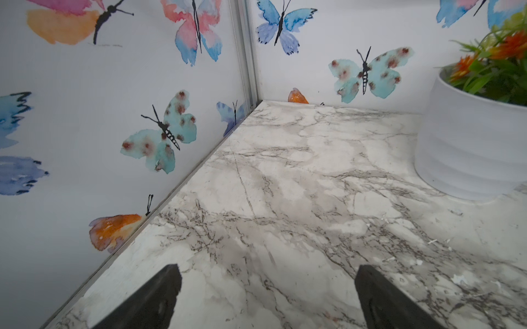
Operator: What's the spacing between the jaw tips and the white plant pot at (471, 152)?
Options: 49.7 cm | 23.2 cm | 229.0 cm | 106.7 cm
Robot: 23.2 cm
